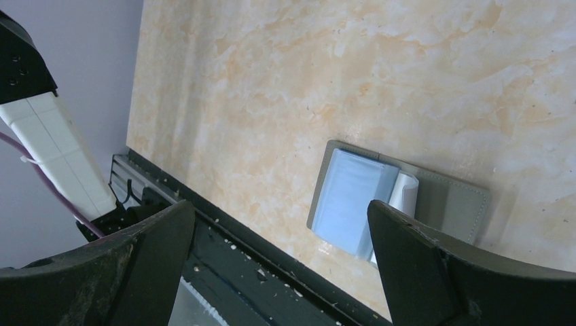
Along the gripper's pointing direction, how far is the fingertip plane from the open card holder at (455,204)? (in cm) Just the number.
5
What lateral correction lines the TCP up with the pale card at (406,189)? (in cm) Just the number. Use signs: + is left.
-11
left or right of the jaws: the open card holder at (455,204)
right
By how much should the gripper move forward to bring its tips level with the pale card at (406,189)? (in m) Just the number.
0.07
